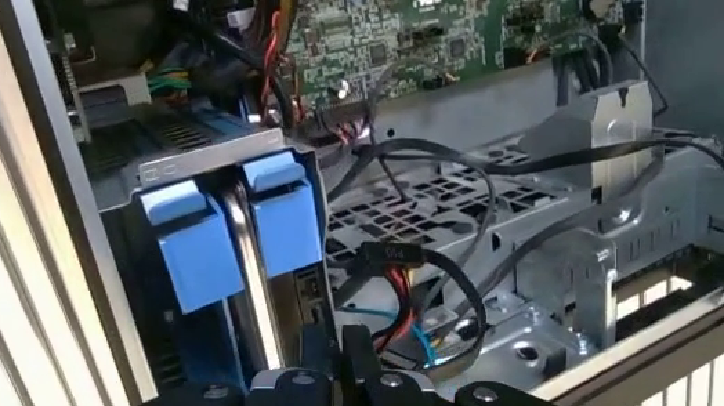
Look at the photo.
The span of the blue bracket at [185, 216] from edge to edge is 0.02 meters.
